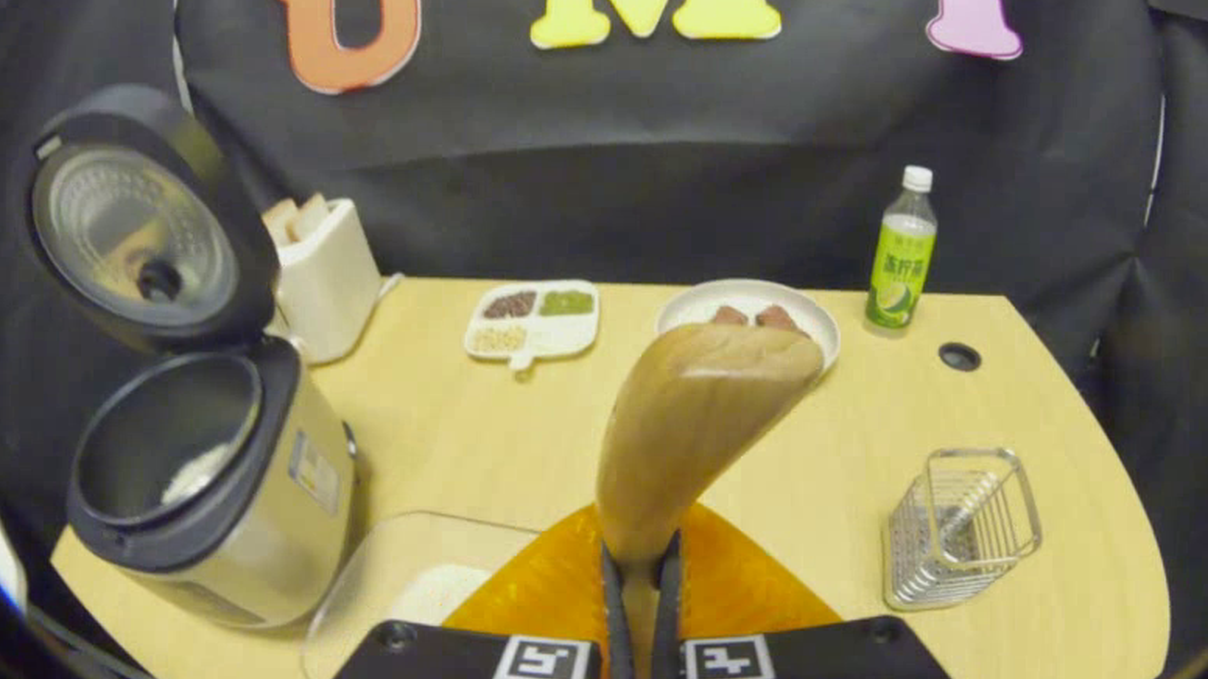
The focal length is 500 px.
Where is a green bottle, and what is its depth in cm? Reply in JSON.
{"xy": [903, 273], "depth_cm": 47.5}
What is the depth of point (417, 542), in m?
0.330
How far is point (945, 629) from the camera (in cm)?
21.7
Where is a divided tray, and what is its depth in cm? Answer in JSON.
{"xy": [534, 323], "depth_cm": 58.5}
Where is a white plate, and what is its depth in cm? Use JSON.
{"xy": [749, 306], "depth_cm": 58.8}
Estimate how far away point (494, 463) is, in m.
0.413
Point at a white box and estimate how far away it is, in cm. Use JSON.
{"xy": [324, 273], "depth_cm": 50.0}
